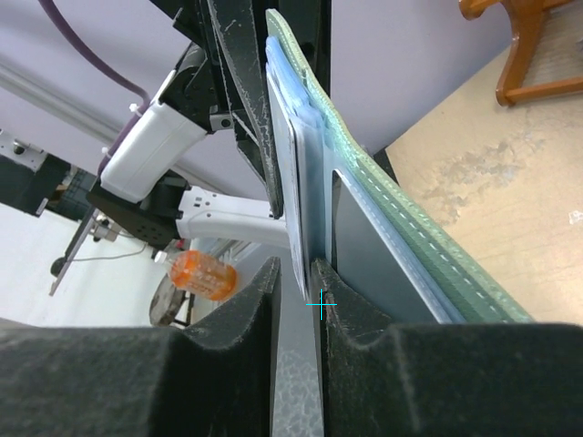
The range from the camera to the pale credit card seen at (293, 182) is 14 cm.
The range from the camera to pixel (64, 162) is 109 cm.
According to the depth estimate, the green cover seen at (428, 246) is 9 cm from the camera.
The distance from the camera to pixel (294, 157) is 13 cm.
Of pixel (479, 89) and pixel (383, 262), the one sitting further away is pixel (479, 89).
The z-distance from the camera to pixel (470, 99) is 61 cm.
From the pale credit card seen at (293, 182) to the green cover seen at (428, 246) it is 6 cm.
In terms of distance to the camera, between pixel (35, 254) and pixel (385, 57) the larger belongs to pixel (35, 254).
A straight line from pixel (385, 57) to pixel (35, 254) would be 290 cm long.
